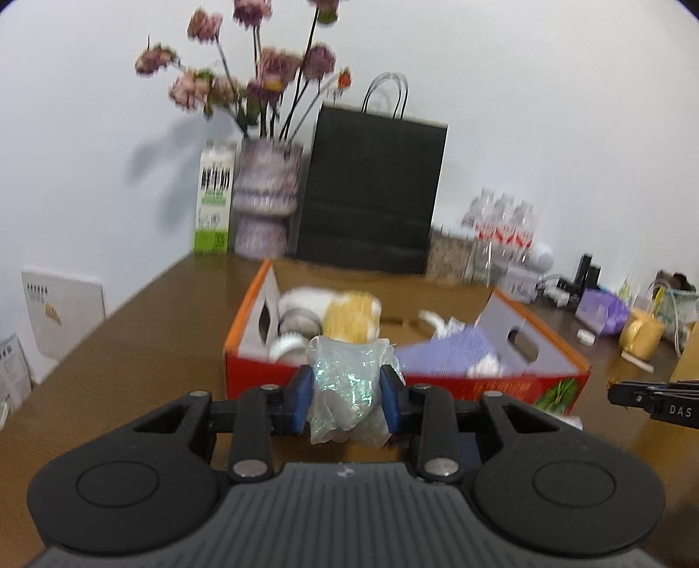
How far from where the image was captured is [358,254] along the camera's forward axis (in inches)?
25.42

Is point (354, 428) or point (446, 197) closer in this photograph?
point (354, 428)

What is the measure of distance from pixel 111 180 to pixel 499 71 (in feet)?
3.373

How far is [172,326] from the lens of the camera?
13.89 inches

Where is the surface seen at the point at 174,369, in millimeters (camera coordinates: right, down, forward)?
(-168, 76, 281)

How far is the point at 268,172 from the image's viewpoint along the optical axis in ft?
1.874

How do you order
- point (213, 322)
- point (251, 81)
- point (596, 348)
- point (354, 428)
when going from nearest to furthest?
point (354, 428) → point (213, 322) → point (251, 81) → point (596, 348)

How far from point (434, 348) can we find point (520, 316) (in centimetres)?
12.8

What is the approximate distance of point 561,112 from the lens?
2.116 feet

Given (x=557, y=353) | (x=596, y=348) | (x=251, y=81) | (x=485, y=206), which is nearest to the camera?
(x=557, y=353)

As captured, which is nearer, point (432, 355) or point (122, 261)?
point (432, 355)

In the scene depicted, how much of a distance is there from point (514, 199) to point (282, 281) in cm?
63.9

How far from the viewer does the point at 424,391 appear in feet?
0.330

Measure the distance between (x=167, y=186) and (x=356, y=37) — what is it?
0.569 meters

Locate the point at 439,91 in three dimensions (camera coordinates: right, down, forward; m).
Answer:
(0.215, -0.465, 0.634)

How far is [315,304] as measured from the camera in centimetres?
36.3

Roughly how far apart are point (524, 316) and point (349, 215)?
1.245 feet

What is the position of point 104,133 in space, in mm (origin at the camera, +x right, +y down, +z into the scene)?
(-638, -417, 604)

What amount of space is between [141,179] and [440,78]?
763 mm

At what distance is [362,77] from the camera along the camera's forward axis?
617 mm

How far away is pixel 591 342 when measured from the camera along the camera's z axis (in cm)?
48.9

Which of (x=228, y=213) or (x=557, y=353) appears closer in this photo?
(x=557, y=353)

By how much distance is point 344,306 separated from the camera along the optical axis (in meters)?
0.349
